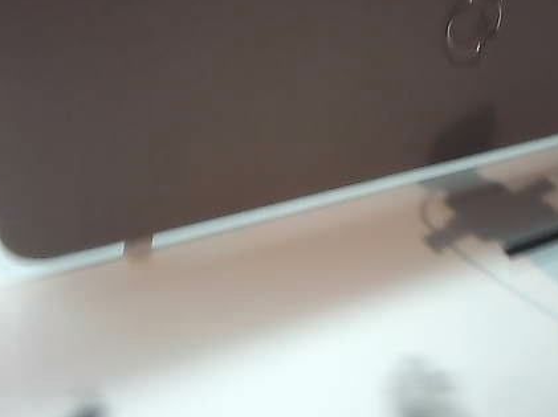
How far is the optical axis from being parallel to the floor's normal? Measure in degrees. 50°
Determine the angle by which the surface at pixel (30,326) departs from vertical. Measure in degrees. 90°
